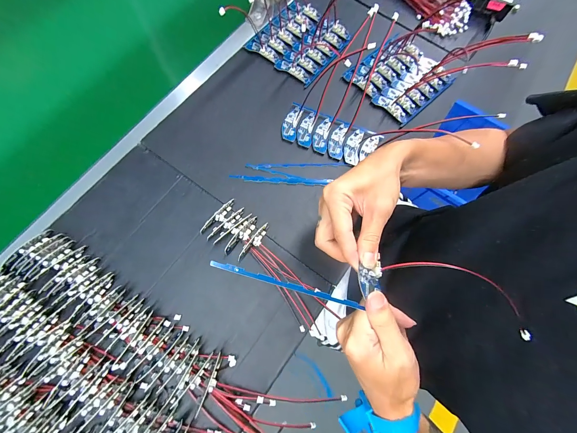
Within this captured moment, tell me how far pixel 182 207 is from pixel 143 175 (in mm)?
78

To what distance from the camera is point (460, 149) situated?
31.0 cm

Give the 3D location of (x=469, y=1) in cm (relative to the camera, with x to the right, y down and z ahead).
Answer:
(35.1, -41.6, 49.9)

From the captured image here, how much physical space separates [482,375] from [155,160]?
1.598 feet

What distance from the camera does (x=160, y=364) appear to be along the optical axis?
289 mm

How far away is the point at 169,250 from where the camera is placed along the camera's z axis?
0.358 m

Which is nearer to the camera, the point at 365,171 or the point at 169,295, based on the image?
the point at 365,171

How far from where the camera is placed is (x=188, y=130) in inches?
16.41

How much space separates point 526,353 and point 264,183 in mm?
338

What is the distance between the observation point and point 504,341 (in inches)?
9.74

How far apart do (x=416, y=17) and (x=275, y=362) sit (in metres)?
0.660

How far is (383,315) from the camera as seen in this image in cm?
21.9

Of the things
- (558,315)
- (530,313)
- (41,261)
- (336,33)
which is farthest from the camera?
(336,33)

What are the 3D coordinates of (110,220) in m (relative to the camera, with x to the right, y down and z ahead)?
(-0.250, 0.006, 0.363)

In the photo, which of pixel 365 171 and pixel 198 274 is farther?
pixel 198 274

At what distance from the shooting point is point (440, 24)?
495mm

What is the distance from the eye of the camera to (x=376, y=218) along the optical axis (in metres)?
0.249

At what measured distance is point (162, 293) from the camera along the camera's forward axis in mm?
337

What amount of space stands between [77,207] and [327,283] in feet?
1.200

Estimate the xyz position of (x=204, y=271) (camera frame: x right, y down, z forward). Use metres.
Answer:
(-0.113, 0.074, 0.347)

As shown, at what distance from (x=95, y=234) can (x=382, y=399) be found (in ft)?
1.301

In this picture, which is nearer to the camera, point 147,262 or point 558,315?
point 558,315

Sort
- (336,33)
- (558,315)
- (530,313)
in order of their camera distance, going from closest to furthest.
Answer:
(558,315) < (530,313) < (336,33)
